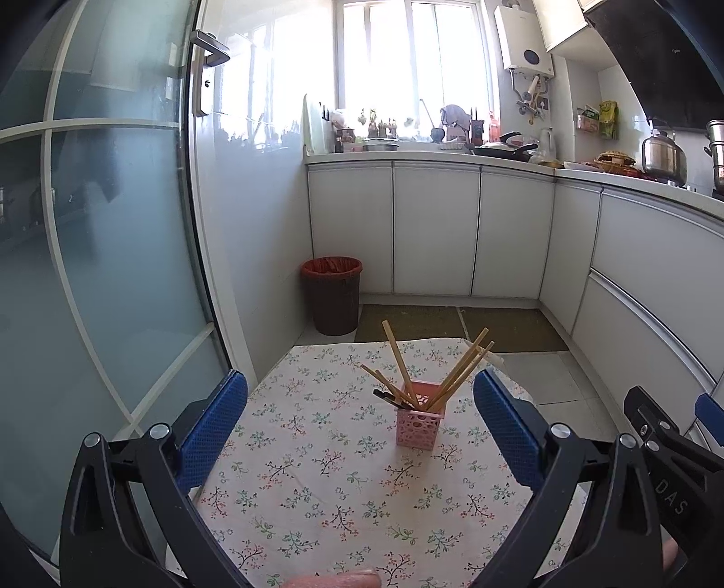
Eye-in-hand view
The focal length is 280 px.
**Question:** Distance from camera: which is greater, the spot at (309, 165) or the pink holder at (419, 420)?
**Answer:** the spot at (309, 165)

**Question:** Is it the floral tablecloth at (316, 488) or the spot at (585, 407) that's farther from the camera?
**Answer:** the spot at (585, 407)

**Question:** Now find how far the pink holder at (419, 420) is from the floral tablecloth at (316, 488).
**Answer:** 196 mm

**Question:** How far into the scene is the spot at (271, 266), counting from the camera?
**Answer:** 935 mm

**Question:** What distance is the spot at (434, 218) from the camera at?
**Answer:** 1204 mm

